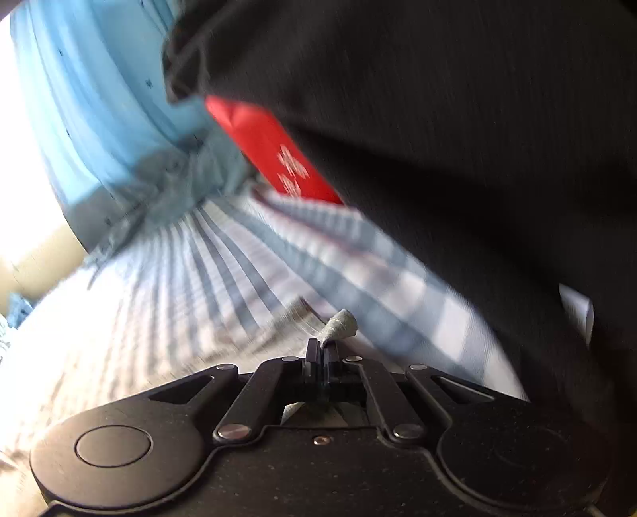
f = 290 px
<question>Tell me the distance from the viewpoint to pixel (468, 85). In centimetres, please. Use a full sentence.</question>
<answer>Pixel (468, 85) lies at roughly 8.3 cm from the camera.</answer>
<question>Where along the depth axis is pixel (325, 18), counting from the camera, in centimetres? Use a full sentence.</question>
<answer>From the viewpoint of this photo, pixel (325, 18) is 10.6 cm away.</answer>
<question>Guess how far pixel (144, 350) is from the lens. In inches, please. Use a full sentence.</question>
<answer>In this image, the depth of pixel (144, 350) is roughly 11.3 in.</answer>
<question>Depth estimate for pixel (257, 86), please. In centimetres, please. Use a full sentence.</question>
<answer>Along the camera's viewing axis, pixel (257, 86) is 14.6 cm out.</answer>
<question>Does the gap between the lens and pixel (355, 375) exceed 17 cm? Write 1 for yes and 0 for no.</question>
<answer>0</answer>
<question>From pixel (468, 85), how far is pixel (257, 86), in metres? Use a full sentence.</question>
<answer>The distance of pixel (468, 85) from pixel (257, 86) is about 0.118 m.</answer>
